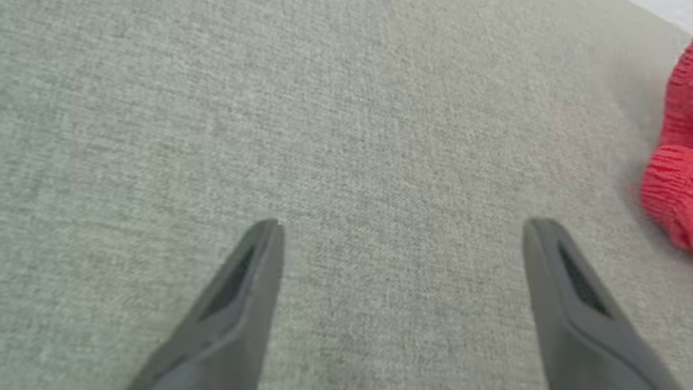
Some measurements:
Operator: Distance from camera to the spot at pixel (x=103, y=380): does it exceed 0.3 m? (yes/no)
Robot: no
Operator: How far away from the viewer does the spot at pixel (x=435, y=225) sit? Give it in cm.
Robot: about 16.8 cm
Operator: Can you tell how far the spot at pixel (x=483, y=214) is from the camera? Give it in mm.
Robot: about 179 mm
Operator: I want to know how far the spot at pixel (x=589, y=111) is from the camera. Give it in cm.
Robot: about 24.7 cm
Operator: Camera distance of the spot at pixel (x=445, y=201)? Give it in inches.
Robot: about 6.9 in
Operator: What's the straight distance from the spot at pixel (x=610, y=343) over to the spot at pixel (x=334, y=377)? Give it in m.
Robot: about 0.071 m
